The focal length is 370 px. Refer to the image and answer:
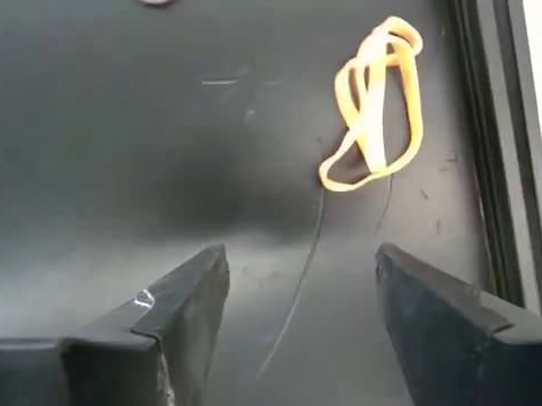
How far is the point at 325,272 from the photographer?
0.177 meters

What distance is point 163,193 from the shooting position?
0.168 m

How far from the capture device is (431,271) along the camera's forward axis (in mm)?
85

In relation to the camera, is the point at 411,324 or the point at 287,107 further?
the point at 287,107

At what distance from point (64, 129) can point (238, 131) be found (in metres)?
0.077

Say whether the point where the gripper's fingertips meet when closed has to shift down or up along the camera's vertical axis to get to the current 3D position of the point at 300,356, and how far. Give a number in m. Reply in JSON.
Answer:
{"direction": "down", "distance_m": 0.058}

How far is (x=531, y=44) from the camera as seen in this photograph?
0.512 feet

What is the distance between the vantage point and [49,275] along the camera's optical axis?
17.0 cm

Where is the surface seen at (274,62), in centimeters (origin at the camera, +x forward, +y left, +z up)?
(16.4, -0.2, 6.3)

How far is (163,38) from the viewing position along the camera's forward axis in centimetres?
16.0

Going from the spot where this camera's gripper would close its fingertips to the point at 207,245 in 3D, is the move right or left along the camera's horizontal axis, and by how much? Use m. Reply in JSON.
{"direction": "left", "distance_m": 0.041}

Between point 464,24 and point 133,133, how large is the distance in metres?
0.156

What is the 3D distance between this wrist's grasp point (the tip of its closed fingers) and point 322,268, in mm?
70

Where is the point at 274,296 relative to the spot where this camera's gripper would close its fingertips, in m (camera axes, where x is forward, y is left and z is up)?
(0.068, 0.009, -0.026)

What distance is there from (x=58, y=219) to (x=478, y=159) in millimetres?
198

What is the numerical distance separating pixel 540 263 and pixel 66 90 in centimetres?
23.2

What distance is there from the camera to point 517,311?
66 mm

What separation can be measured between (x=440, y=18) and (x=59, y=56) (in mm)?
170

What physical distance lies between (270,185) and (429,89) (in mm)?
86

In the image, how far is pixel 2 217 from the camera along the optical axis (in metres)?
0.165

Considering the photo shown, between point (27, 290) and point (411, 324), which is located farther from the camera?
point (27, 290)

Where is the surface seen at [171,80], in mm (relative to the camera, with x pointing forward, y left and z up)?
(163, 44, 54)

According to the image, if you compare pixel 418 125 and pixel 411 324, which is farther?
pixel 418 125

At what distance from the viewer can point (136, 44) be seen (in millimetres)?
160

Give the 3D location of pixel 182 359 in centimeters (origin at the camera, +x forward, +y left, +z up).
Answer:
(6.7, 1.6, -2.9)
